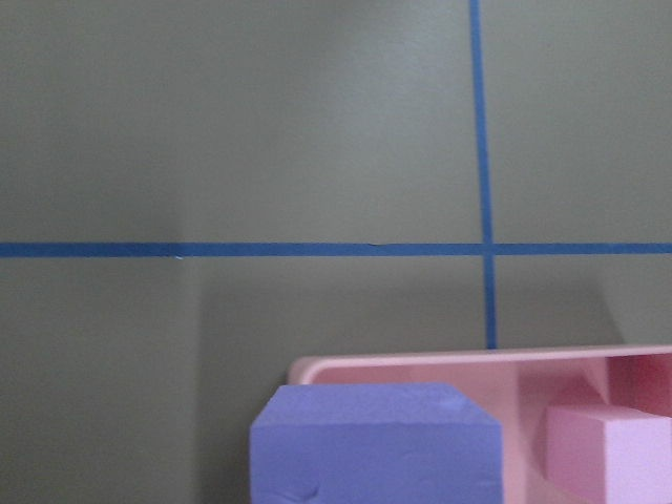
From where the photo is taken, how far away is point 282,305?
0.362m

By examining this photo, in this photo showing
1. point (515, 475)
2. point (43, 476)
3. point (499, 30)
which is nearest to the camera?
point (43, 476)

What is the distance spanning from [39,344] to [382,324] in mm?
240

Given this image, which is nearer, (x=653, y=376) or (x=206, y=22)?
(x=206, y=22)

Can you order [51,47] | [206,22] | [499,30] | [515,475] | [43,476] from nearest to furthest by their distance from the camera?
[43,476], [51,47], [206,22], [515,475], [499,30]

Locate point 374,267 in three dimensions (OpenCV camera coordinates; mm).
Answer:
(30, 10, 383)

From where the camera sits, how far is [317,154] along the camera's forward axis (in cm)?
37.9

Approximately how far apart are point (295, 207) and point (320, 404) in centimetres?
20.1

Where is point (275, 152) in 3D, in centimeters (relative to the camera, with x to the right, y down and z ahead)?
(-4.6, -7.7, 37.1)

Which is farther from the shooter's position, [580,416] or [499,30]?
[499,30]

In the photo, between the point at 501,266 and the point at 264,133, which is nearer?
the point at 264,133

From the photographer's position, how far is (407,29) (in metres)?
0.408

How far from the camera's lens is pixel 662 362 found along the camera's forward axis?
0.408 m

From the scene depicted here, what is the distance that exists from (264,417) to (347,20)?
1.088 ft

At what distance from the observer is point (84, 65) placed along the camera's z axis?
34.2 cm

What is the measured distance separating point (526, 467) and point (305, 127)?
0.327m

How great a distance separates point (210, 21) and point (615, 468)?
1.443 ft

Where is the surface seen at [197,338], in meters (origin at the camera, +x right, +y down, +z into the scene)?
(-0.098, 0.060, 0.345)

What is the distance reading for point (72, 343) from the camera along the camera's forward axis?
12.81 inches

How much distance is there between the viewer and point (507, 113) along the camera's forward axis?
426 millimetres

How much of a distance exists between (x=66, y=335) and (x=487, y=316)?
0.316 m

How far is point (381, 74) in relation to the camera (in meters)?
0.399

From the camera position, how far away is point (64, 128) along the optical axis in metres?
0.335
